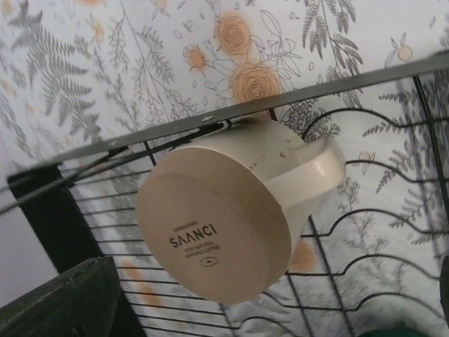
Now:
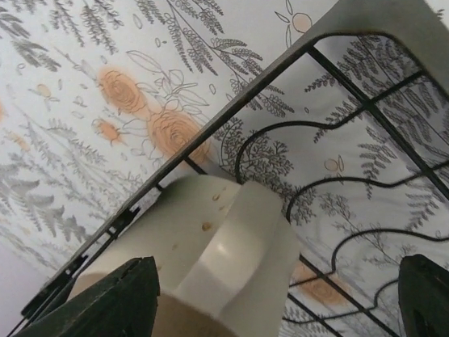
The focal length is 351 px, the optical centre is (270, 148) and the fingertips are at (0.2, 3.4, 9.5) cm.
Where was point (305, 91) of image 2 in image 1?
[379, 98]
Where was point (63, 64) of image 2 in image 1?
out of view
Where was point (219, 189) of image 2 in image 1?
[290, 136]
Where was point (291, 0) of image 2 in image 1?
[406, 36]
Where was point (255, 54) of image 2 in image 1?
[359, 58]
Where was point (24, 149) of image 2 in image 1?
[97, 38]
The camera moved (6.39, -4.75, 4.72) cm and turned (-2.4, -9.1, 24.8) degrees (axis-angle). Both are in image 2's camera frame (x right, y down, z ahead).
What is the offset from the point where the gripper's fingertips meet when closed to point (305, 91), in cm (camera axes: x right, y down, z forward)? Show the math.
Same point in image 1: (379, 98)
Lens distortion: small
Corrected for the turn = (379, 98) rotated by (2.4, 9.1, -24.8) degrees = (406, 23)
Disparity in x = 406 - 305 = 101 px
Pixels from centre = 406 - 270 = 136 px
Depth = (focal length * move right - pixels from centre * move ahead) / disparity = (351 * 6.39 - 136 * 4.72) / 101 = (2242.89 - 641.92) / 101 = 1600.97 / 101 = 15.9 cm
Right of the camera = (x - centre x) * depth / focal length = (305 - 270) * 15.9 / 351 = 1.6 cm
Down from the camera = (y - centre y) * depth / focal length = (91 - 148) * 15.9 / 351 = -2.6 cm
From the fingertips = (right, down, depth) - fingertips = (1.6, -2.6, 15.9) - (0.2, 3.4, 9.5) = (1.4, -6.0, 6.4) cm
Between the fingers? no
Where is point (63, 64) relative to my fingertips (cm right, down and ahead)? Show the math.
Same point in image 1: out of view, so can't triangulate
Depth by eye: about 20.2 cm
Right of the camera: about -12.1 cm
Down from the camera: about -4.9 cm
From the fingertips = (right, down, depth) - fingertips = (-12.1, -4.9, 20.2) - (0.2, 3.4, 9.5) = (-12.3, -8.3, 10.7) cm
Between the fingers? no
